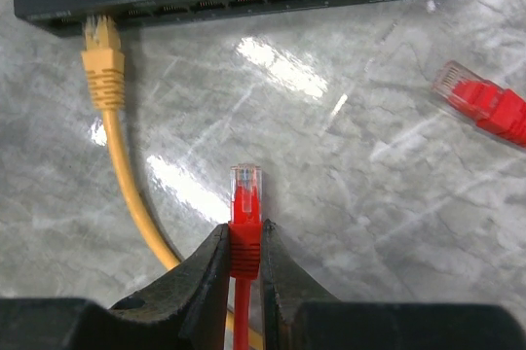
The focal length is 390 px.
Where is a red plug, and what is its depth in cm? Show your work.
Pixel: (499, 111)
Edges: (492, 132), (513, 92)
Size in the image = √((513 − 492)² + (132 − 92)²) = 45 px
Physical size ≈ 1.5 cm
Distance = focal length × physical size / size in the image = 390 × 1.5 / 45 = 13.0 cm
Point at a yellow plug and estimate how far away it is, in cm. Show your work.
Pixel: (102, 57)
Edges: (103, 16), (103, 111)
Size in the image = 111 − 16 = 95 px
Physical size ≈ 3.5 cm
Distance = focal length × physical size / size in the image = 390 × 3.5 / 95 = 14.4 cm
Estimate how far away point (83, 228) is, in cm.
17.0
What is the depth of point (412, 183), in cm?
14.6
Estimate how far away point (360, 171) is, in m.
0.149
